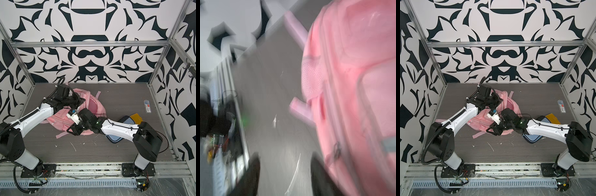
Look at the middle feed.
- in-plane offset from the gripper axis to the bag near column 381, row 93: 9.5 centimeters to the right; 4.4 centimeters up
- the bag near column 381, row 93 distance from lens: 10.7 centimeters
